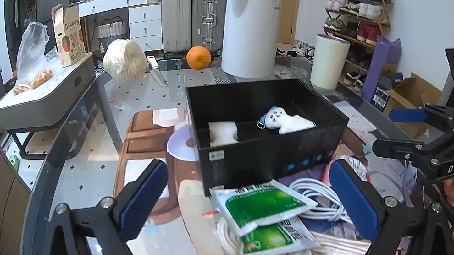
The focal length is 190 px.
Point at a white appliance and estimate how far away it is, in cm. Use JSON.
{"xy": [252, 9], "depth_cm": 39.7}
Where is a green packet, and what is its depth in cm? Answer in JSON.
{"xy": [287, 236], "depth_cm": 12.2}
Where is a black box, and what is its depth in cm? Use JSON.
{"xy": [265, 155], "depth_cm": 18.7}
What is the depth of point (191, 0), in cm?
163.8
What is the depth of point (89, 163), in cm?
19.2
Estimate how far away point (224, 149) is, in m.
0.163
